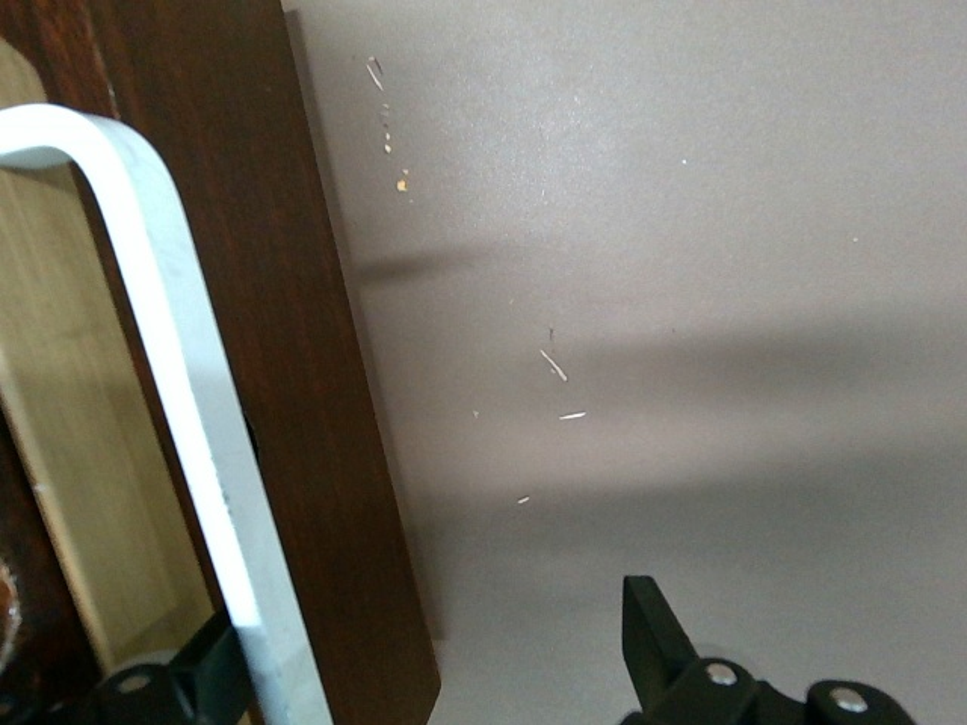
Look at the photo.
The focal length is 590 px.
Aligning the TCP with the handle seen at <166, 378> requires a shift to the left.
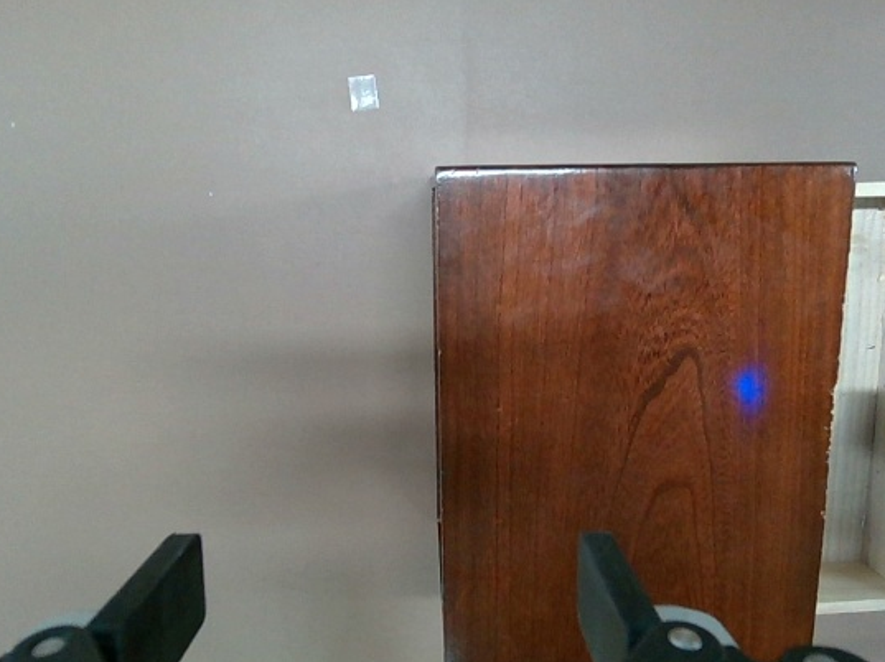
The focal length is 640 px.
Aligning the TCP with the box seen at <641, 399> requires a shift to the right.
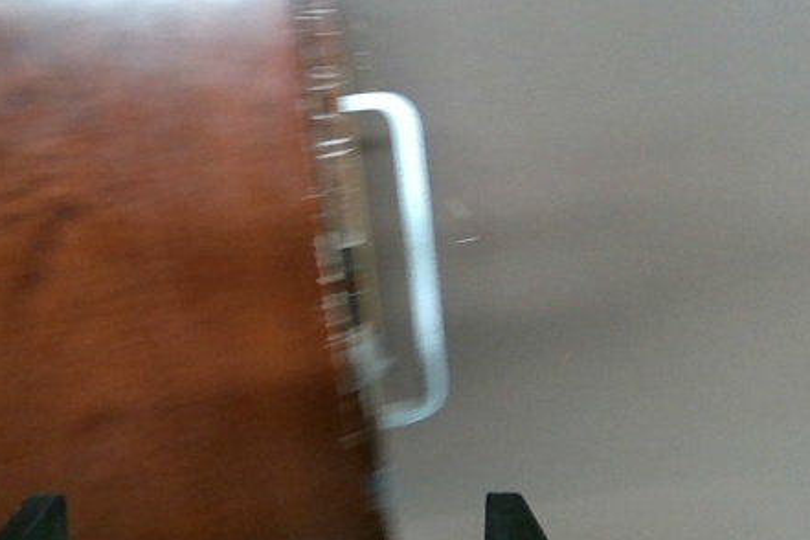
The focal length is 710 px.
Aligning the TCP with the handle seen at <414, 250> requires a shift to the right.
